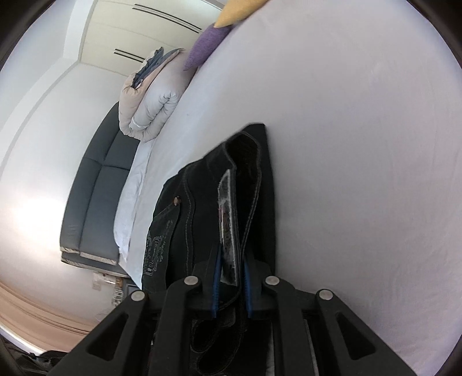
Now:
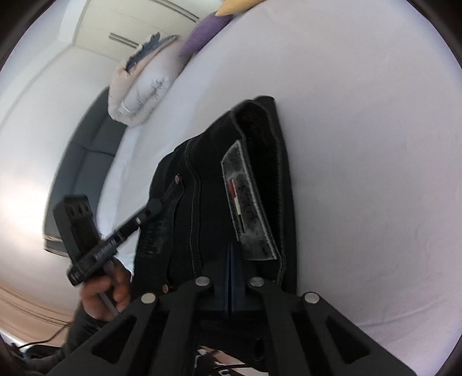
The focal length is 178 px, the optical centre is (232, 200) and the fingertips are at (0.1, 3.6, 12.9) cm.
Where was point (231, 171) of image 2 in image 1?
[222, 197]
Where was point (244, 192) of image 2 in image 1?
[227, 218]
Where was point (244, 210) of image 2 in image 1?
[225, 234]
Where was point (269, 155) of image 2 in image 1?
[252, 188]
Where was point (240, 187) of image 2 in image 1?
[225, 212]
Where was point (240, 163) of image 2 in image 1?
[227, 191]
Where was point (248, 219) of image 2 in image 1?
[226, 243]
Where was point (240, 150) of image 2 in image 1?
[228, 179]
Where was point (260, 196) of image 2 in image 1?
[237, 222]
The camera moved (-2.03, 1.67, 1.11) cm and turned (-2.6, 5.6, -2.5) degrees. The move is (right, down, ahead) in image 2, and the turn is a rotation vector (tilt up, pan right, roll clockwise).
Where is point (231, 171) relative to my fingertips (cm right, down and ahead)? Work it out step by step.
In image 1: (222, 197)
Lens distortion: small
Corrected for the turn = (222, 197) rotated by (2.6, -5.6, 2.5) degrees = (205, 188)
Disparity in x = 205 - 231 = -26 px
Pixels from centre = 205 - 232 = -27 px
Depth = (focal length * move right - pixels from centre * move ahead) / disparity = (178 * (-2.03) - (-27) * 1.11) / (-26) = (-361.34 - (-29.97)) / (-26) = -331.37 / (-26) = 12.7 cm
Right of the camera = (x - centre x) * depth / focal length = (231 - 232) * 12.7 / 178 = -0.1 cm
Down from the camera = (y - centre y) * depth / focal length = (171 - 200) * 12.7 / 178 = -2.1 cm
From the fingertips = (right, down, depth) - fingertips = (-0.1, -2.1, 12.7) - (0.1, 3.6, 12.9) = (-0.2, -5.7, -0.2) cm
Between the fingers? no
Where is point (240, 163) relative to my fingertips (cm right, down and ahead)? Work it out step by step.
In image 1: (227, 191)
Lens distortion: small
Corrected for the turn = (227, 191) rotated by (2.6, -5.6, 2.5) degrees = (210, 182)
Disparity in x = 210 - 240 = -30 px
Pixels from centre = 210 - 232 = -22 px
Depth = (focal length * move right - pixels from centre * move ahead) / disparity = (178 * (-2.03) - (-22) * 1.11) / (-30) = (-361.34 - (-24.42)) / (-30) = -336.92 / (-30) = 11.2 cm
Right of the camera = (x - centre x) * depth / focal length = (240 - 232) * 11.2 / 178 = 0.5 cm
Down from the camera = (y - centre y) * depth / focal length = (163 - 200) * 11.2 / 178 = -2.3 cm
From the fingertips = (right, down, depth) - fingertips = (0.5, -2.3, 11.2) - (0.1, 3.6, 12.9) = (0.4, -5.9, -1.7) cm
Between the fingers? no
